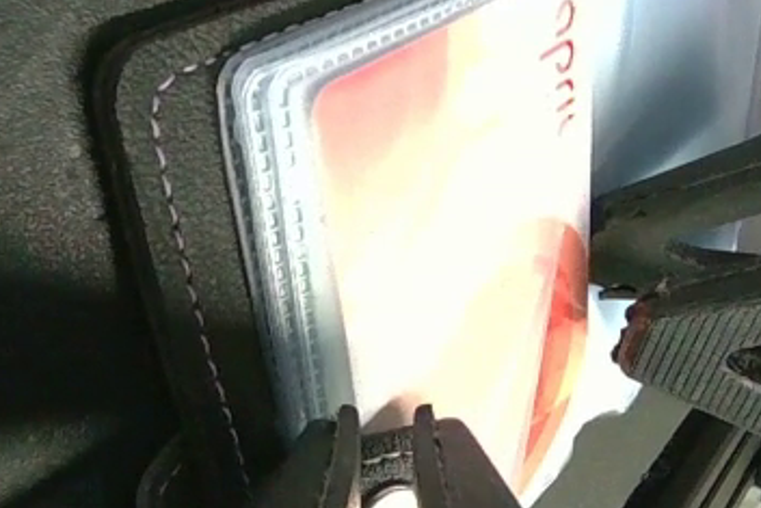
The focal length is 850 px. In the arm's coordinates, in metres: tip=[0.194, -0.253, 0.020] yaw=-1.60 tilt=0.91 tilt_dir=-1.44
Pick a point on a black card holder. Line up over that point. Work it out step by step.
Black card holder: pixel (154, 59)
Going straight down, the gripper lands at: (355, 446)
Gap right in the picture ≈ -0.018 m
Gap up in the picture ≈ 0.047 m
Picture right, in the arm's axes = (cos(yaw), sin(yaw)) = (cos(-1.60), sin(-1.60)) = (-0.029, -1.000)
Picture up, in the arm's axes = (-sin(yaw), cos(yaw)) = (1.000, -0.029)
Move = gap right × picture right + gap up × picture up = -0.018 × (-0.029, -1.000) + 0.047 × (1.000, -0.029) = (0.048, 0.017) m
New position = tip + move = (0.194, -0.253) + (0.048, 0.017) = (0.242, -0.236) m
Distance to move = √(0.048² + 0.017²) = 0.051 m
Lined up before moving (within 0.02 m)? 0.051 ≥ 0.02, so no
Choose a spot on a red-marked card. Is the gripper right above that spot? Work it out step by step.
Red-marked card: pixel (452, 141)
Going straight down, the gripper lands at: (355, 446)
Gap right in the picture ≈ 0.017 m
Gap up in the picture ≈ 0.034 m
Picture right, in the arm's axes = (cos(yaw), sin(yaw)) = (cos(-1.60), sin(-1.60)) = (-0.029, -1.000)
Picture up, in the arm's axes = (-sin(yaw), cos(yaw)) = (1.000, -0.029)
Move = gap right × picture right + gap up × picture up = 0.017 × (-0.029, -1.000) + 0.034 × (1.000, -0.029) = (0.034, -0.018) m
New position = tip + move = (0.194, -0.253) + (0.034, -0.018) = (0.228, -0.271) m
Distance to move = √(0.034² + (-0.018)²) = 0.038 m
Lined up (within 0.02 m)? 0.038 ≥ 0.02, so no
